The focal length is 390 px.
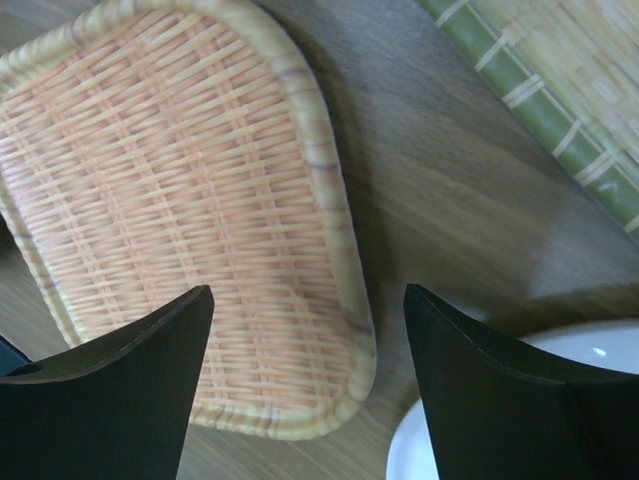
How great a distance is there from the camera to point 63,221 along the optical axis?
209 mm

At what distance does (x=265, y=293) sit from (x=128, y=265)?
85 millimetres

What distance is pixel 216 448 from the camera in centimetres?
26.2

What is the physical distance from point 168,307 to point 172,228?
0.269ft

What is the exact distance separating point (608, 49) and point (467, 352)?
89 mm

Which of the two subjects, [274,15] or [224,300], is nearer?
[274,15]

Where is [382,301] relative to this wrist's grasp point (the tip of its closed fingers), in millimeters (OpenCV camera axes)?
(32, 6, 19)

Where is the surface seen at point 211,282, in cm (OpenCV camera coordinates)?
(-5.5, 2.0, 19.4)

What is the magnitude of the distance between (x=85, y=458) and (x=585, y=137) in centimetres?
14.1

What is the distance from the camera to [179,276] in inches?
7.94

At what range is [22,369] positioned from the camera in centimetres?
7.4

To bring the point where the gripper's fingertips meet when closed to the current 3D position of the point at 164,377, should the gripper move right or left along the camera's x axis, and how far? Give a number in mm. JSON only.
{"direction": "left", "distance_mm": 36}

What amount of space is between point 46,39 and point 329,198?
0.133 meters

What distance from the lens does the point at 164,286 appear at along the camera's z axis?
8.15 inches

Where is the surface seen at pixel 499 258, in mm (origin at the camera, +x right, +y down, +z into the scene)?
(65, 6, 142)

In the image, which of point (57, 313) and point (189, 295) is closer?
point (189, 295)

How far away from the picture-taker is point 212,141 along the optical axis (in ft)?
0.512

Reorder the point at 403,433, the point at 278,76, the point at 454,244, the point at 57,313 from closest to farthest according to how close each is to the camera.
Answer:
the point at 278,76 < the point at 454,244 < the point at 403,433 < the point at 57,313

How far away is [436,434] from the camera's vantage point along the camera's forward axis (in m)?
0.108

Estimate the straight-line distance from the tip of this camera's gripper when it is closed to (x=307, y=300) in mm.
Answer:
17

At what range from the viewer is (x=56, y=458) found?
0.064m

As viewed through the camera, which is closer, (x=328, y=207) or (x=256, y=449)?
(x=328, y=207)

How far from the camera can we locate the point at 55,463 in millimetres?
65

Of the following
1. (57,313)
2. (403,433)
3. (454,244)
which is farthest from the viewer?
(57,313)

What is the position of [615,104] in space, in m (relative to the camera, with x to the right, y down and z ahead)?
(0.080, -0.037, 0.105)

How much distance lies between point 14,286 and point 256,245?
9.24 inches

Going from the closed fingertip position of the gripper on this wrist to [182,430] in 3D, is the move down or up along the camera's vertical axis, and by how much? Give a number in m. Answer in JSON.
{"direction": "down", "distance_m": 0.037}
